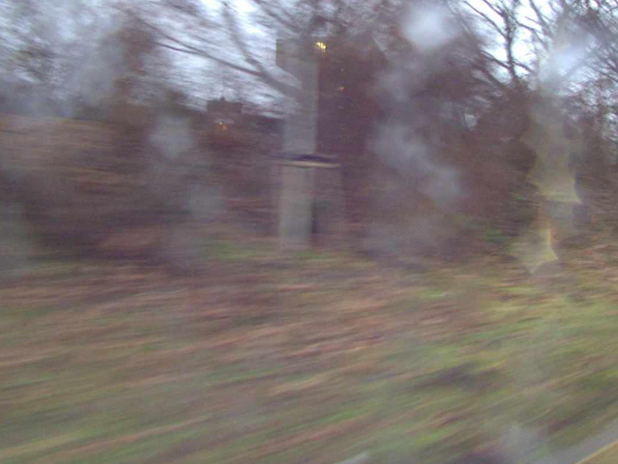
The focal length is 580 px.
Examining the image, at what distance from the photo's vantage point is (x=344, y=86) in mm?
9043

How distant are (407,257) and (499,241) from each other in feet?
8.54

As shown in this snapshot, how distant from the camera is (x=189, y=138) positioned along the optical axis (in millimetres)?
8691

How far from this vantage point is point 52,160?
19.2ft

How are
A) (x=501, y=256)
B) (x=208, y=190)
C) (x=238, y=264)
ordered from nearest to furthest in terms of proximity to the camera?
(x=238, y=264) → (x=208, y=190) → (x=501, y=256)

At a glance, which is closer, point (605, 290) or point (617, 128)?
point (605, 290)

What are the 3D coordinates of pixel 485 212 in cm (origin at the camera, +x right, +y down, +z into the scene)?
(301, -33, 990)

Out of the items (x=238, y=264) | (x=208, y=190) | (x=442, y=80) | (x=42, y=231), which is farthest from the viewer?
(x=442, y=80)

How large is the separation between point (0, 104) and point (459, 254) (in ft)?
23.7

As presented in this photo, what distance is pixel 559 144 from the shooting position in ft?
45.9

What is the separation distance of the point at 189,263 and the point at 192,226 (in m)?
1.05

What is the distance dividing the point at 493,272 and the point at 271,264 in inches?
128

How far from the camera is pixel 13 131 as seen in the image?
697 centimetres

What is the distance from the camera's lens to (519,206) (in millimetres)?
10391

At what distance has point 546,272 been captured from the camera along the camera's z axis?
27.6ft

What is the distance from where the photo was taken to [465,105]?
9.82m

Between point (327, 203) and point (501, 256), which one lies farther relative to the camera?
point (501, 256)

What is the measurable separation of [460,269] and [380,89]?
373 centimetres

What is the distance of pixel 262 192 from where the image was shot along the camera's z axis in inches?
315

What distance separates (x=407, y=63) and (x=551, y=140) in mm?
7738

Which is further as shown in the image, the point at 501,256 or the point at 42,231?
the point at 501,256

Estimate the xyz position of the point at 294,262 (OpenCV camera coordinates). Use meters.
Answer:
(-0.15, 0.30, 6.09)

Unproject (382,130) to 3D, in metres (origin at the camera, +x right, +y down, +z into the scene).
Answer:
(1.14, -1.53, 8.93)
